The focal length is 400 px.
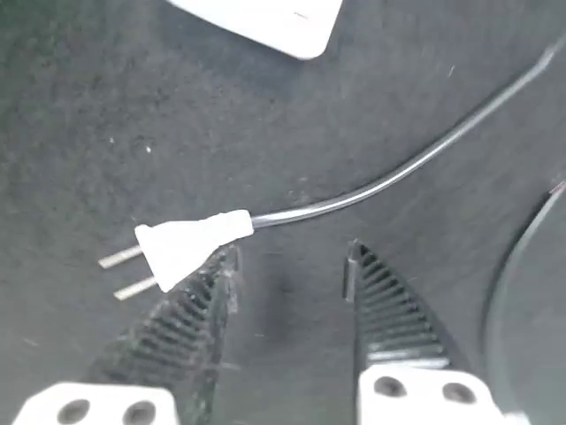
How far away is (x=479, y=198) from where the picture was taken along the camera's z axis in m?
0.178

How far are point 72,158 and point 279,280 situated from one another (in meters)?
0.089

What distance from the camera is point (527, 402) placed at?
0.230 meters

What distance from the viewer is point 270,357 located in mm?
175

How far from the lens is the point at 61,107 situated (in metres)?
0.128

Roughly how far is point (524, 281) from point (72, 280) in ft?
0.670

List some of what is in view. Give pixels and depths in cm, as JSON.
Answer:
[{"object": "loose white two-prong plug", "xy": [181, 249], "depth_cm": 15.1}]

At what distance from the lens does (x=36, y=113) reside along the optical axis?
0.415ft

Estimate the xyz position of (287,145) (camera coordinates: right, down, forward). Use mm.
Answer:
(4, -23, 149)

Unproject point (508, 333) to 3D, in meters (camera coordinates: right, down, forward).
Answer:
(0.120, 0.066, 0.208)

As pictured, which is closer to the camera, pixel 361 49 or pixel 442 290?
pixel 361 49

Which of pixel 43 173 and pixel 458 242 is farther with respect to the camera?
pixel 458 242

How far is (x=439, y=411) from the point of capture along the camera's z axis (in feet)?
0.237

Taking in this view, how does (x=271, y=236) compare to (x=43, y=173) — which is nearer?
(x=43, y=173)

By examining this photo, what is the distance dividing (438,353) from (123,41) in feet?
0.406

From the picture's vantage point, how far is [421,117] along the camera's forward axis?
0.159 metres

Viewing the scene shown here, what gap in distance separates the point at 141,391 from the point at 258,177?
3.52 inches

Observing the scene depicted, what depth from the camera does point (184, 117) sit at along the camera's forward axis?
0.137 m
